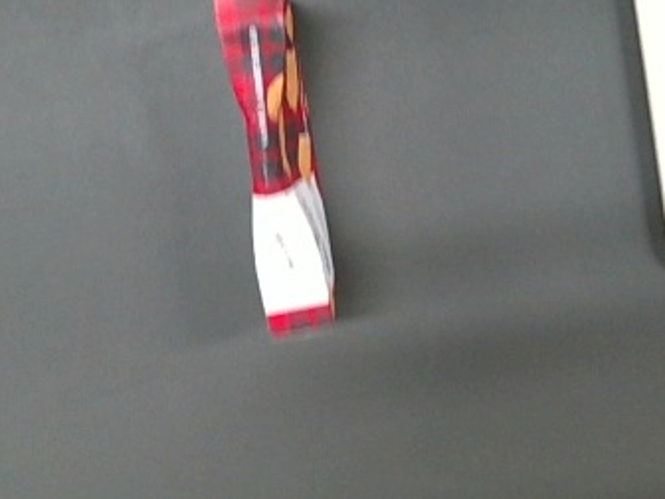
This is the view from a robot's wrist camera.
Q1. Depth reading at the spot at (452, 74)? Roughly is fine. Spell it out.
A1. Fifty-five centimetres.

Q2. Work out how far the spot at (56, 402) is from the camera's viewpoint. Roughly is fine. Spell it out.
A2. Fifty-nine centimetres.

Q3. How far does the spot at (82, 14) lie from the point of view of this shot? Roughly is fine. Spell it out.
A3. Fifty-four centimetres.

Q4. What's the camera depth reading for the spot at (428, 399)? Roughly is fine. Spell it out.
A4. Sixty centimetres.

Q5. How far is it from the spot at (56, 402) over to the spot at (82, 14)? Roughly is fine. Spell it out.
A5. Twenty-nine centimetres.

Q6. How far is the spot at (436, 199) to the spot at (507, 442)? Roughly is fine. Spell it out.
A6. Twenty centimetres.

